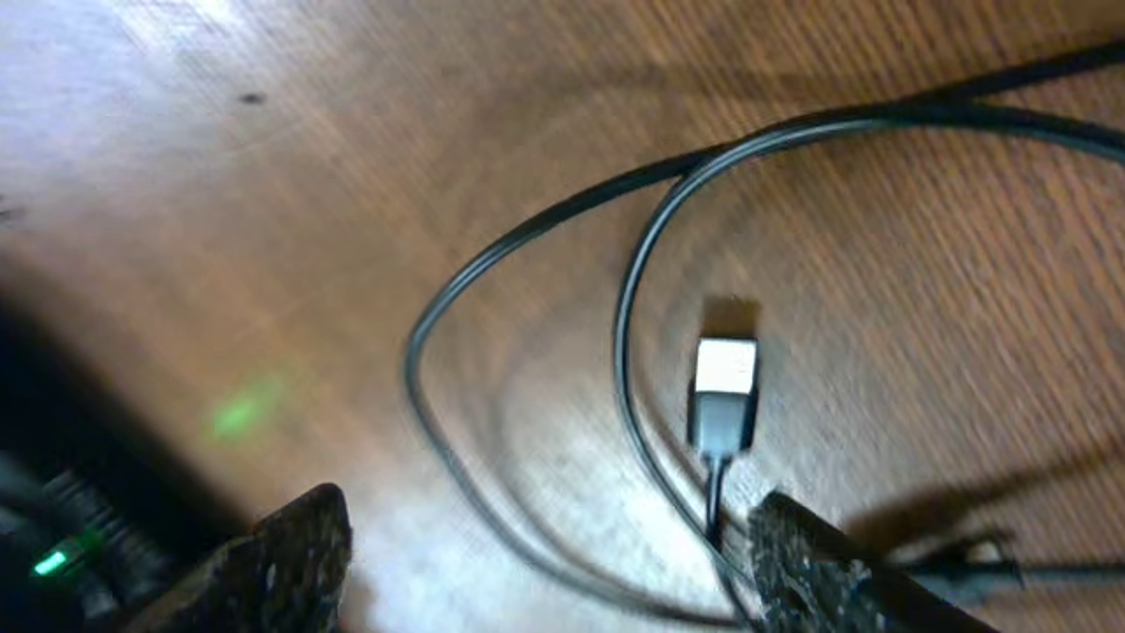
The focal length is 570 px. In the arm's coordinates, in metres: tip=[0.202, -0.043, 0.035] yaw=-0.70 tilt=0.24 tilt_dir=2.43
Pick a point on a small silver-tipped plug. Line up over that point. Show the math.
Small silver-tipped plug: pixel (725, 391)
Going straight down, the gripper lands at: (606, 376)
Offset right in the image: about 0.027 m
Offset up in the image: about 0.006 m, after correcting for the viewing angle (in raw pixels, the point is below the landing spot)
Image right, in the arm's axes = (cos(yaw), sin(yaw)) = (cos(-0.70), sin(-0.70)) = (0.765, -0.644)
Image up, in the arm's axes = (-sin(yaw), cos(yaw)) = (0.644, 0.765)
Move = offset right * image right + offset up * image up = 0.027 * (0.765, -0.644) + 0.006 * (0.644, 0.765) = (0.025, -0.013) m
Target = tip + move = (0.202, -0.043) + (0.025, -0.013) = (0.227, -0.056) m
Distance to move = sqrt(0.025^2 + (-0.013)^2) = 0.028 m
Lined up already (within 0.02 m)? 0.028 >= 0.02, so no
